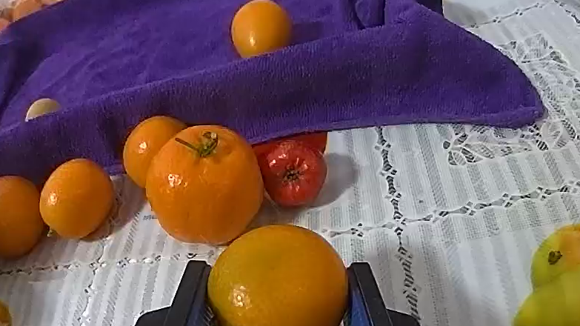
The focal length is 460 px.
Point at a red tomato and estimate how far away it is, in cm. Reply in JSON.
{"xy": [292, 167], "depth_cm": 16.6}
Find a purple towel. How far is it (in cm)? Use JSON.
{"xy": [135, 47], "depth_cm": 31.1}
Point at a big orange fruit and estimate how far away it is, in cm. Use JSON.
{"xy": [8, 224], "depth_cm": 18.3}
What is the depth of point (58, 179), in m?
0.184
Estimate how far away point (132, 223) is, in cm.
19.2
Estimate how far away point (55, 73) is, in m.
0.330
